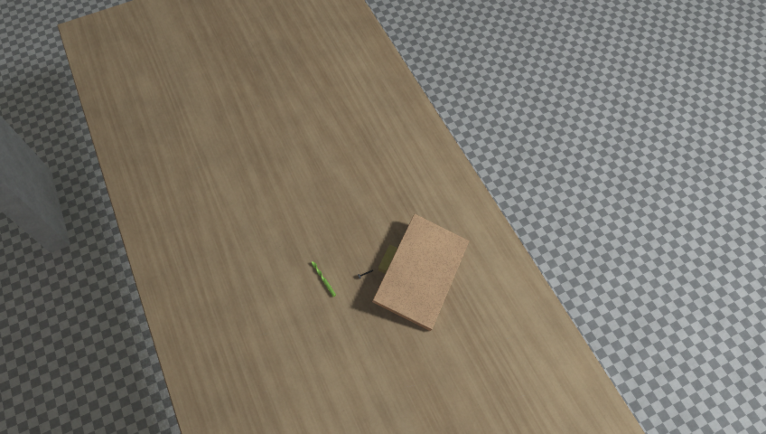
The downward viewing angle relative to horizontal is 62 deg.
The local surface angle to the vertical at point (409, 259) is 78 deg.
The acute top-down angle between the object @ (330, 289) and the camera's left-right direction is 57 deg.
